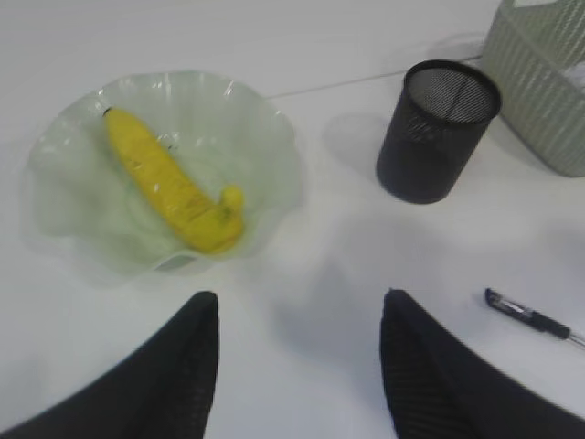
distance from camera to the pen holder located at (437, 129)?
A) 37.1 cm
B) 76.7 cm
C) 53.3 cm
A
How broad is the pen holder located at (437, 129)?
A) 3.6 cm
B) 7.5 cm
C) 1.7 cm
B
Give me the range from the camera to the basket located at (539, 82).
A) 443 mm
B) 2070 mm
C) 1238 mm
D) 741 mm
A
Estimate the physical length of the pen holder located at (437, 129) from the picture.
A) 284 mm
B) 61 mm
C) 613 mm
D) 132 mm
D
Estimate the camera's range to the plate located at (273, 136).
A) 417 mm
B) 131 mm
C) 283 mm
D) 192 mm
A
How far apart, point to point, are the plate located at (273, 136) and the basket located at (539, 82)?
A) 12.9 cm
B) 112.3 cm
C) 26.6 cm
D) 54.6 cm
C
